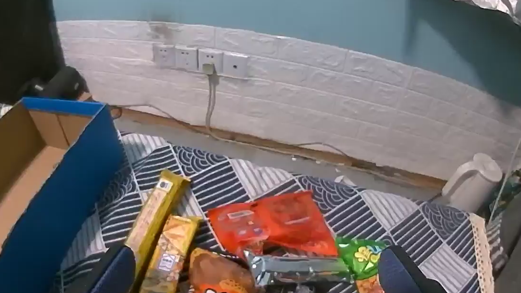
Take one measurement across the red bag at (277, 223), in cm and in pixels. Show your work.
Actual size: about 15.4 cm
Edges: (211, 223), (325, 223)
Apparent size = 325 - 211 = 114 px
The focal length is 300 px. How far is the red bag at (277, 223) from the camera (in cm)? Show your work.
Depth = focal length * actual size / apparent size = 300 * 15.4 / 114 = 40.5 cm
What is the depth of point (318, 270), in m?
0.326
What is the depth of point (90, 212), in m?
0.383
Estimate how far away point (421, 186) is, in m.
0.972
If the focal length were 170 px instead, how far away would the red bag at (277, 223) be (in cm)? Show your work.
Depth = focal length * actual size / apparent size = 170 * 15.4 / 114 = 23.0 cm
